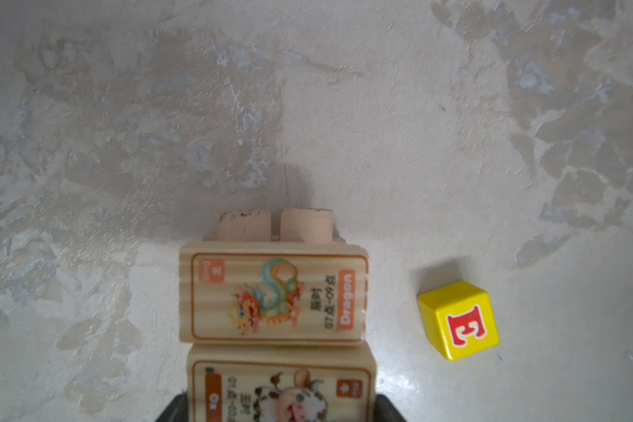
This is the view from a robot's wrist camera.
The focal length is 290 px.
distance, fingertips to the block at (456, 308) (inches) = 4.1
